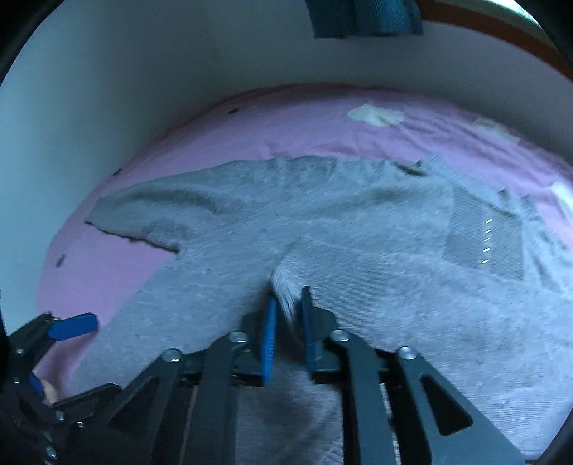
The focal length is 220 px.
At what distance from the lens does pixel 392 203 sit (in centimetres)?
18.0

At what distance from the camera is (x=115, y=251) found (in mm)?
222

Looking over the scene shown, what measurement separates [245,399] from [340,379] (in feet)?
0.23

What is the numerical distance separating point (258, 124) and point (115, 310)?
380mm

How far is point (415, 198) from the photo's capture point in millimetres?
178

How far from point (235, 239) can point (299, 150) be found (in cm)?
15.7

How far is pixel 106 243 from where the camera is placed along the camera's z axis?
0.24 meters

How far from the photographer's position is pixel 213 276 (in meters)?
0.17

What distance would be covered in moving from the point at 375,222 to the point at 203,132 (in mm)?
461

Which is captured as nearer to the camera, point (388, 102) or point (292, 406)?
point (292, 406)

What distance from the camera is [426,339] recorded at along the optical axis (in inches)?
4.09

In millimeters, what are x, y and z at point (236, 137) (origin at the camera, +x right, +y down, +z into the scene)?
(-94, -184, 360)

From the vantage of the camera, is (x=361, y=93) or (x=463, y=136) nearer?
(x=463, y=136)

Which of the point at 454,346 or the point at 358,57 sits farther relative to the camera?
the point at 358,57

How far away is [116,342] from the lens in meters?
0.13

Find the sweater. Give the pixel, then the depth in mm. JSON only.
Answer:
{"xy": [322, 222], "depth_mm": 182}

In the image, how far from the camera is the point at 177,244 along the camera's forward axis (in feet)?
0.64

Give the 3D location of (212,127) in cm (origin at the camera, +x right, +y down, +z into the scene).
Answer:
(-18.3, -27.0, 46.1)
